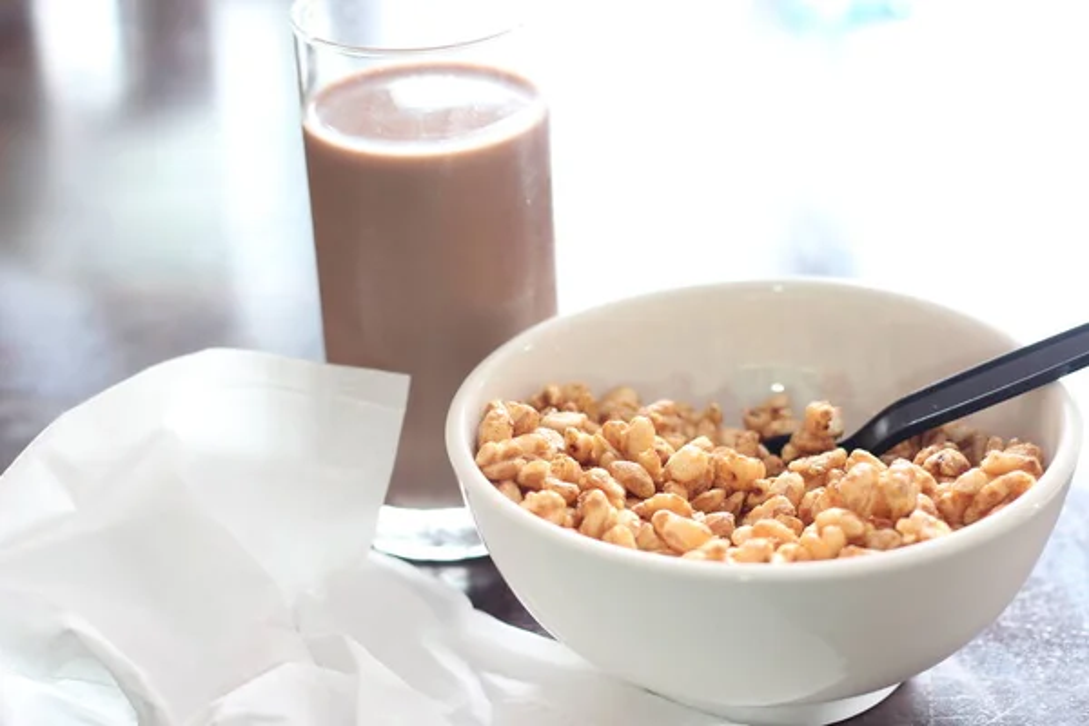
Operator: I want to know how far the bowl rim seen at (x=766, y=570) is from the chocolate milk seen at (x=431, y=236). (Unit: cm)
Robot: About 15 cm.
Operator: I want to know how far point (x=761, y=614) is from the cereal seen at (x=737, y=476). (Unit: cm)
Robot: About 7 cm.
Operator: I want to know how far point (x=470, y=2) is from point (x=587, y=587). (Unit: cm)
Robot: About 18 cm.
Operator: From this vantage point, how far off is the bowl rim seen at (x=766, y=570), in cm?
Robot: About 58 cm.
